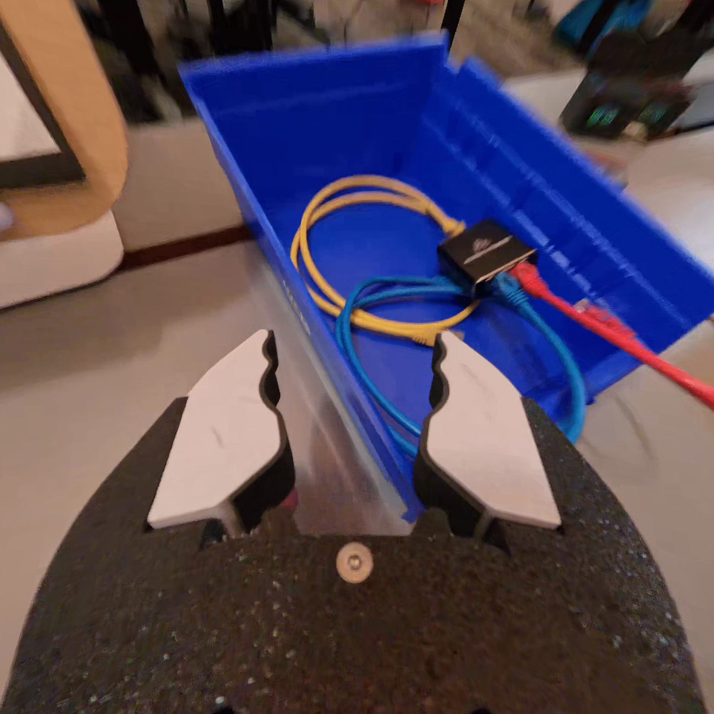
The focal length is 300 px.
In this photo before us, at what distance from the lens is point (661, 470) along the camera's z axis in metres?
0.225

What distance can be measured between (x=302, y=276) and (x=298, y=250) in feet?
0.094

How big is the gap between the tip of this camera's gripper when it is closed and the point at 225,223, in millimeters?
206

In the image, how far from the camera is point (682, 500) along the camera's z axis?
21.9cm

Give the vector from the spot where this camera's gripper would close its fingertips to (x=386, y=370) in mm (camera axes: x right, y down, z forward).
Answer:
(23, 21, 88)

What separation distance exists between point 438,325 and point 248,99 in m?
0.214

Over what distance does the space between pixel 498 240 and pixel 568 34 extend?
330.0cm

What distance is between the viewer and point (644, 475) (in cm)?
22.2

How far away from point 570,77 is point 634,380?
1.691 feet

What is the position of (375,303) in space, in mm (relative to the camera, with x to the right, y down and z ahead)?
(15, -46, 254)

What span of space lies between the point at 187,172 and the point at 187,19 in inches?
90.65

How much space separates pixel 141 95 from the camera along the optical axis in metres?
1.373

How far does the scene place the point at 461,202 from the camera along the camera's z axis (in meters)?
0.285

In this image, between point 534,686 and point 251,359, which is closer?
point 534,686

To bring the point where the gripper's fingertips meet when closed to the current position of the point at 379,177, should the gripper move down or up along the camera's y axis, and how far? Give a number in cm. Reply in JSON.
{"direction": "up", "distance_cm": 17.2}

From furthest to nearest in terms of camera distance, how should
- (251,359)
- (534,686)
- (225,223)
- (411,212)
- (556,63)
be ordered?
(556,63), (411,212), (225,223), (251,359), (534,686)

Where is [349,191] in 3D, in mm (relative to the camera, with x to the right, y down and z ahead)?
(-8, -168, 305)

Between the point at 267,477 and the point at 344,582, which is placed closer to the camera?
the point at 344,582

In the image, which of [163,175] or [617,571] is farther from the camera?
[163,175]

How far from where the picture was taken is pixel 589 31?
6.756 feet

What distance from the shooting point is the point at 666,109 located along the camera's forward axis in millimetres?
398

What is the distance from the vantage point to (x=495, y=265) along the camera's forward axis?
0.217 meters

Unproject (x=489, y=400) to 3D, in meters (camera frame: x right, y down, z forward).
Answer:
(0.039, 0.013, 0.087)

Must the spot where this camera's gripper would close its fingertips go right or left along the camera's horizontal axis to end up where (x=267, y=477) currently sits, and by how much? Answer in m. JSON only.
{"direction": "left", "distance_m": 0.020}

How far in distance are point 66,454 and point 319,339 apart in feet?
0.573

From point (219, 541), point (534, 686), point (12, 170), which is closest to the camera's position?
point (534, 686)

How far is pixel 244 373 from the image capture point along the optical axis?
0.097 m
